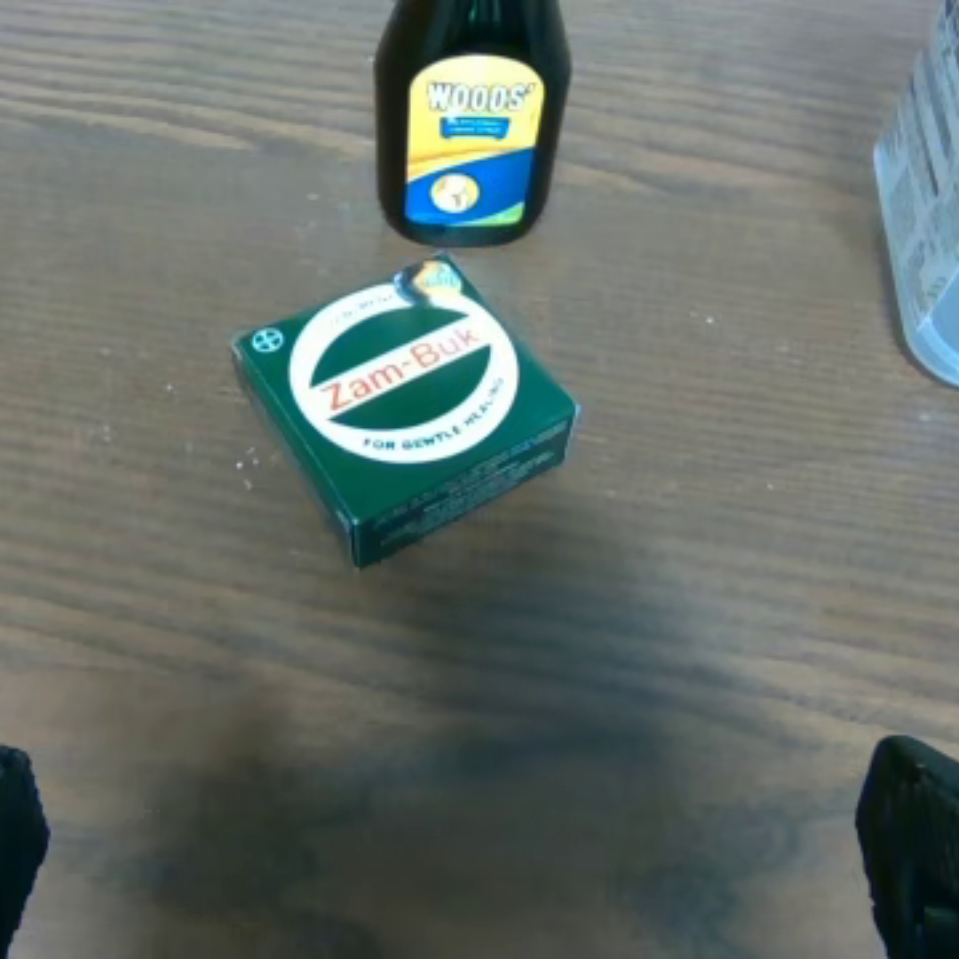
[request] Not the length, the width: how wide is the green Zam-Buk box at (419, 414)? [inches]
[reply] Best guess: 2.5 in.
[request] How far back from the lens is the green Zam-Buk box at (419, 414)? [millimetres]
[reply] Around 209 mm.
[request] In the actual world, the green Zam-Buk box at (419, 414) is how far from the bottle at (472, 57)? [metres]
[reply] Just about 0.093 m.
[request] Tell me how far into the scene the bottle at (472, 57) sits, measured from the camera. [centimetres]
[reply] Its depth is about 21.9 cm.
